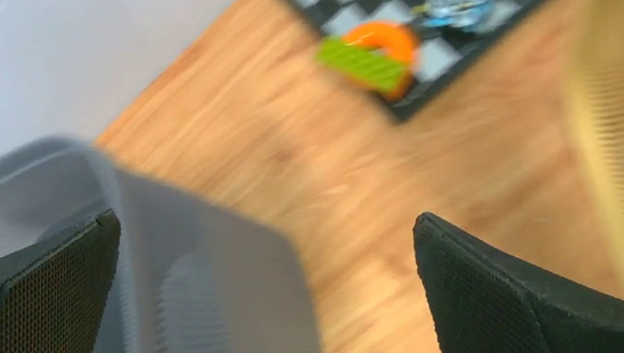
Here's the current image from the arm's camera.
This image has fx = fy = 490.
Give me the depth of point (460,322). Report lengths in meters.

0.117 metres

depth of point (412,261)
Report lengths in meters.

0.501 metres

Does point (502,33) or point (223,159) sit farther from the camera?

point (223,159)

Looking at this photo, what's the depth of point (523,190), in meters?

0.474 metres

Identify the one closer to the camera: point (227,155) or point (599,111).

point (599,111)

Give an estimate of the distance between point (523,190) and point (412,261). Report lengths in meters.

0.122 metres

